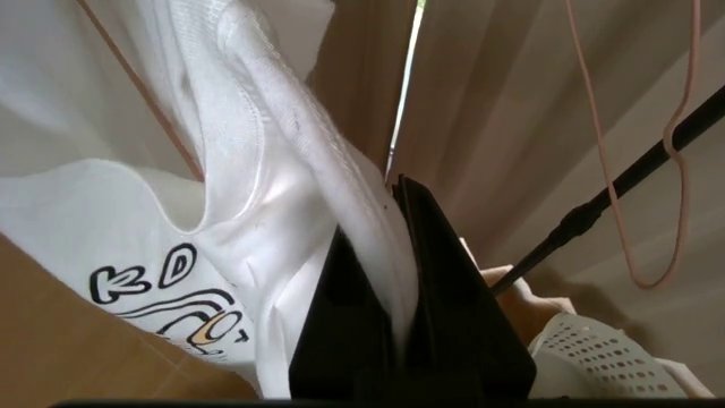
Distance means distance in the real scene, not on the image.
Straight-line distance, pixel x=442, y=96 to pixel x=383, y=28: 195 mm.
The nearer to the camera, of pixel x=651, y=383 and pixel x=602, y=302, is pixel x=651, y=383.
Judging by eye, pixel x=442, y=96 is 824 mm from the camera.
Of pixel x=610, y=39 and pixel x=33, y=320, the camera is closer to pixel x=610, y=39.
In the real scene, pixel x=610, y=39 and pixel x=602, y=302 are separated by 842 mm, point to point.
